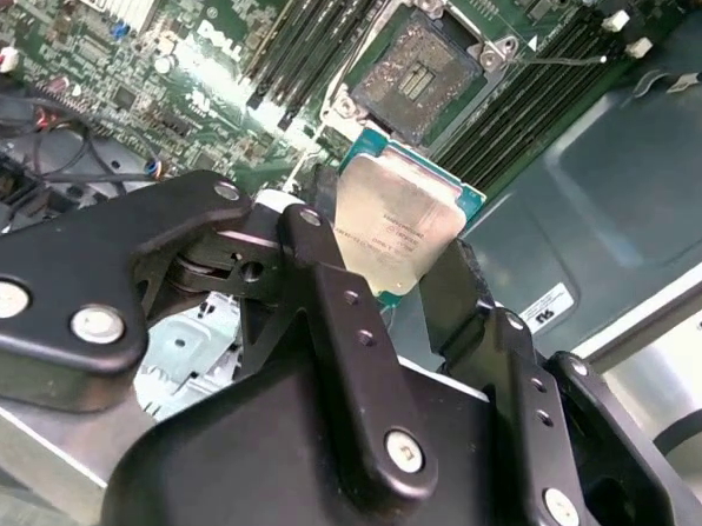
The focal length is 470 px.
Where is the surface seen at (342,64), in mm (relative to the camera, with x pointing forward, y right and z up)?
(262, -5, 112)

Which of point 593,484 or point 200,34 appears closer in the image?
point 593,484

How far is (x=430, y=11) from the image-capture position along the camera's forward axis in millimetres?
242

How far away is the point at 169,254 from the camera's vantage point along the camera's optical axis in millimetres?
88

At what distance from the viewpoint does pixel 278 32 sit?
0.830 ft

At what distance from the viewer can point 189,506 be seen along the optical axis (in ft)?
0.166

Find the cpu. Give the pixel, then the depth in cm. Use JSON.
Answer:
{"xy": [399, 220], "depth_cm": 14.6}

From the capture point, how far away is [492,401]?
92 millimetres

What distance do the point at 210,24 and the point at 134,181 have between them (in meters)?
0.121

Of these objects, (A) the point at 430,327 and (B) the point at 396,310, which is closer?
(A) the point at 430,327

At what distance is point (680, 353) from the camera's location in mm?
342

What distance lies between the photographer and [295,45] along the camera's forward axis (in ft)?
0.838

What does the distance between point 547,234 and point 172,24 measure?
234mm

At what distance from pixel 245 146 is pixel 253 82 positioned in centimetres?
4.1

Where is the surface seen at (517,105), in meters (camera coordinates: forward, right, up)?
(0.272, 0.098, 0.093)

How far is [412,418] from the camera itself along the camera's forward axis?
68mm

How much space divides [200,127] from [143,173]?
4.9 cm

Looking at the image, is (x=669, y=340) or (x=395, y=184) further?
(x=669, y=340)
